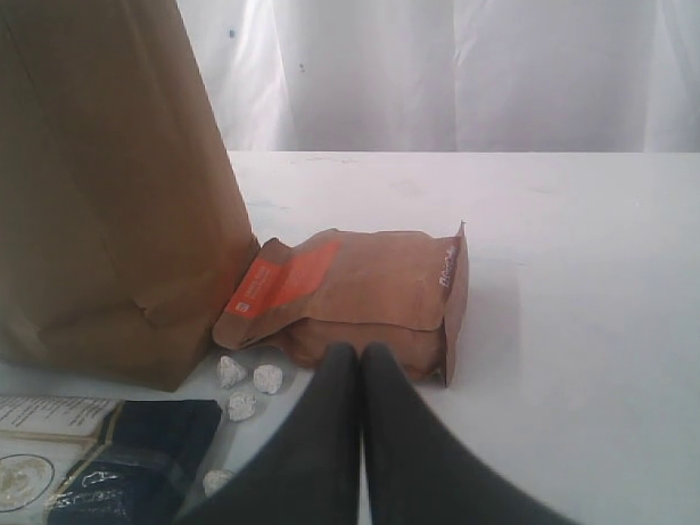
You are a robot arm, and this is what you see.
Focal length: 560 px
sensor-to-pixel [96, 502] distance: 29 centimeters
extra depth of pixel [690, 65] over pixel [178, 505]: 39 centimeters
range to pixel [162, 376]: 40 centimeters
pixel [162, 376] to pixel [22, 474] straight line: 11 centimeters
